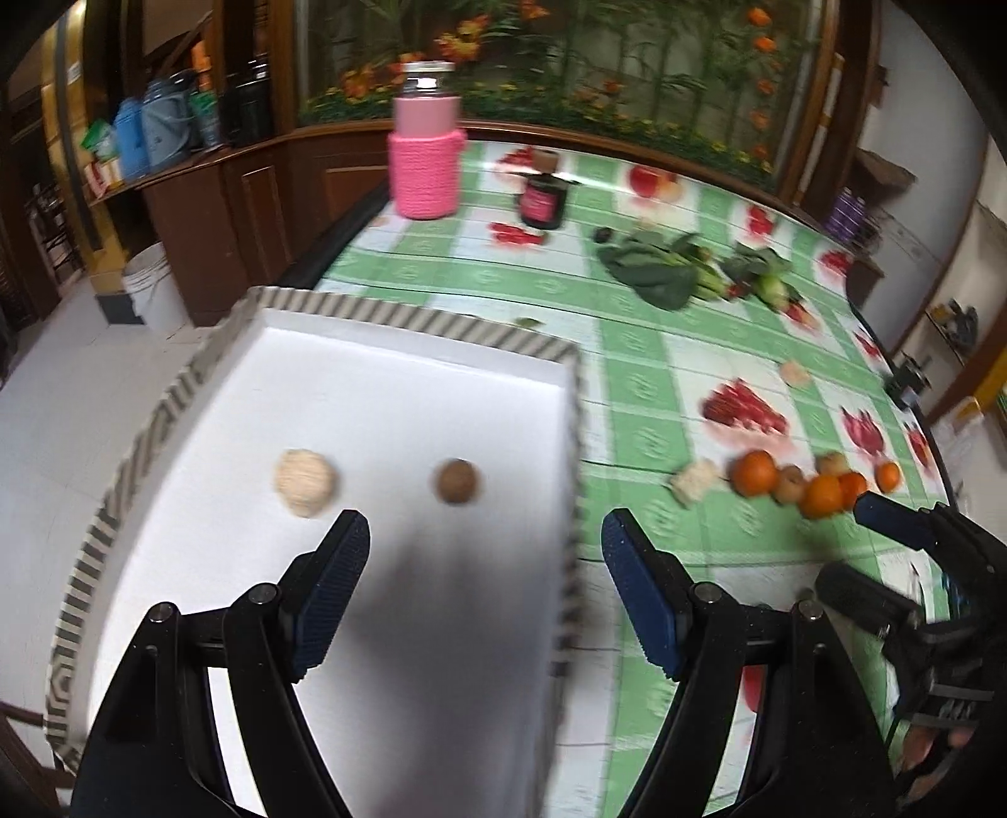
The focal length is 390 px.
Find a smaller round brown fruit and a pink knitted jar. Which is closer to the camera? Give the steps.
Smaller round brown fruit: at (456, 478), depth ≈ 18.2 cm
Pink knitted jar: at (425, 168), depth ≈ 34.6 cm
Compare the depths: 18.2 < 34.6
Closer: smaller round brown fruit
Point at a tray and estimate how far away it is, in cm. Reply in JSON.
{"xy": [432, 703], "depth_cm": 12.8}
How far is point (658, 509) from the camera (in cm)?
20.0
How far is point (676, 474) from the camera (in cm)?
21.6
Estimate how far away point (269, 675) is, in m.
0.05
